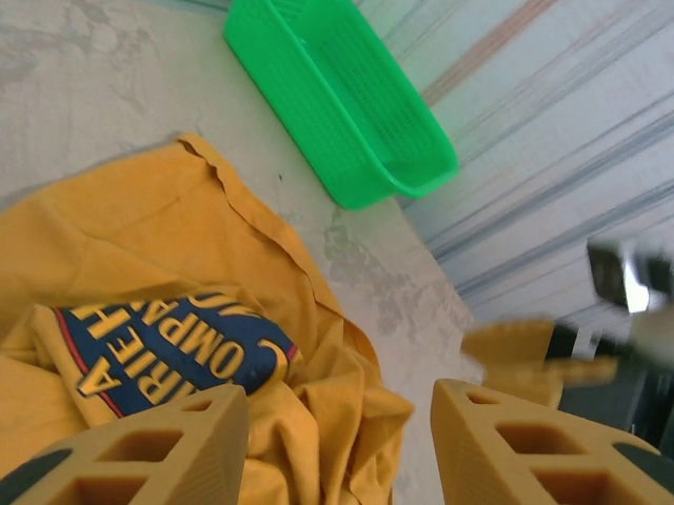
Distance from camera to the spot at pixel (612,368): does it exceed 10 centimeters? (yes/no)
Yes

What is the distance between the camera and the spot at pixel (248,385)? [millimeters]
240 millimeters

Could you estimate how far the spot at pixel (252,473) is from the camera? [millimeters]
194 millimeters

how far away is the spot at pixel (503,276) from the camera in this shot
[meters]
0.668 meters

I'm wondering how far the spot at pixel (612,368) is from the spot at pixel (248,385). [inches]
7.6 inches

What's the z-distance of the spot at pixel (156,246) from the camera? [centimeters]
31.6 centimeters

